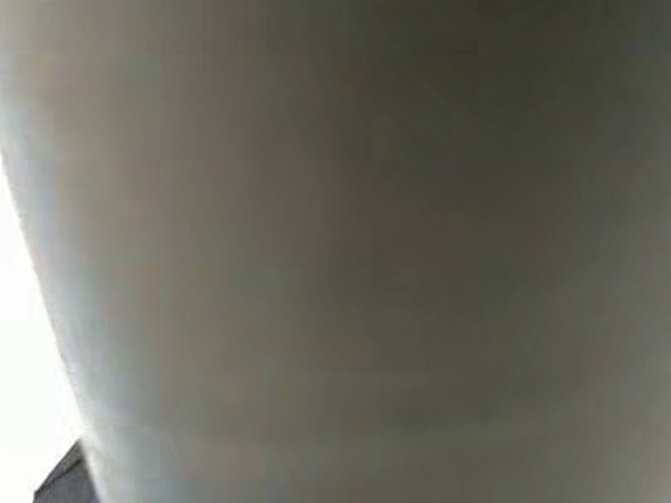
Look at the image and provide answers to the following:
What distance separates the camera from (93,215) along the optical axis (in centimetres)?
4.4

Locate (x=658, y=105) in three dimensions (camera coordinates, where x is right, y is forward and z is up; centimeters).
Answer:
(1.8, 4.0, 0.8)

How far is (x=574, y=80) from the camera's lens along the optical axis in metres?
0.038

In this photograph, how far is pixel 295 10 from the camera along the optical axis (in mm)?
36

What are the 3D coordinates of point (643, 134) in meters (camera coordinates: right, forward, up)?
(0.017, 0.040, 0.007)

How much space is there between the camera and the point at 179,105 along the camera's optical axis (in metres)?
0.038

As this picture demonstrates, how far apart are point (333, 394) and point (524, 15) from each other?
1.02 inches

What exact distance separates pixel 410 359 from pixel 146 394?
0.021 meters

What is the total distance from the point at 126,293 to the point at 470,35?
0.028 m

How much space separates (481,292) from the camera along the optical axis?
0.041 m

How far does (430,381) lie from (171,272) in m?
0.018

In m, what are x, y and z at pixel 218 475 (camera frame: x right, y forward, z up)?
(-0.009, 0.053, -0.018)

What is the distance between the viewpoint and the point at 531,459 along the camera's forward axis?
50mm

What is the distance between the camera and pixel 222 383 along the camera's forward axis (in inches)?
1.84

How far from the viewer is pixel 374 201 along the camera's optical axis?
3.9 cm

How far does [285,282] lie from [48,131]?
0.75 inches

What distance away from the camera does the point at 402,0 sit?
0.036m
